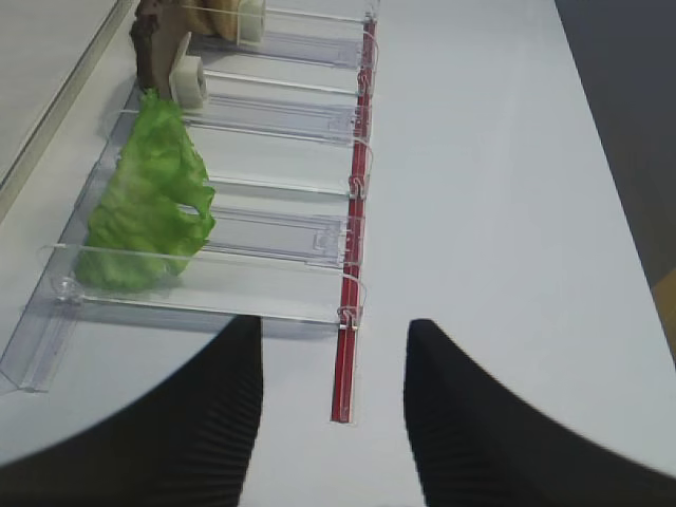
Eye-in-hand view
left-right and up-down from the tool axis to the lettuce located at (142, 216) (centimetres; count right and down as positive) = (-11, 3)
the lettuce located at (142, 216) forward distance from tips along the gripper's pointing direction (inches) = 7
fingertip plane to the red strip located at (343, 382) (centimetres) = 14
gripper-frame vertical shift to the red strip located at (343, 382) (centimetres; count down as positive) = 12
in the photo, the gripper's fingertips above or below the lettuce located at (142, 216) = below
